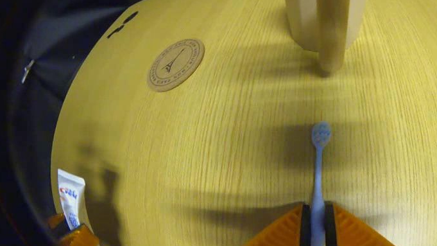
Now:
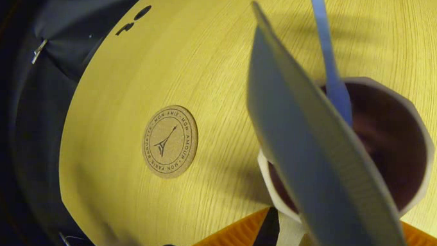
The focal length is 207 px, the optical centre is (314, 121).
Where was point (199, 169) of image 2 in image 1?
[207, 65]
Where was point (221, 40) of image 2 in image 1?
[214, 1]
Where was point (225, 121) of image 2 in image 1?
[228, 32]
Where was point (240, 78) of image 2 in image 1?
[236, 11]
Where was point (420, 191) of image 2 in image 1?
out of view
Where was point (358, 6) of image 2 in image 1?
out of view
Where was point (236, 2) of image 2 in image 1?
out of view
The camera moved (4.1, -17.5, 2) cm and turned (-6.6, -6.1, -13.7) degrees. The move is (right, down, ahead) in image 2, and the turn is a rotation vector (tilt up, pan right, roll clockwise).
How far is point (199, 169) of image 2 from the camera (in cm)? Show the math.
Same point in image 1: (207, 65)
Lens distortion: too large to triangulate
Estimated depth ≈ 18.4 cm
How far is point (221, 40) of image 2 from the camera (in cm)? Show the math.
Same point in image 1: (214, 1)
Lens distortion: too large to triangulate
Estimated depth ≈ 23.2 cm
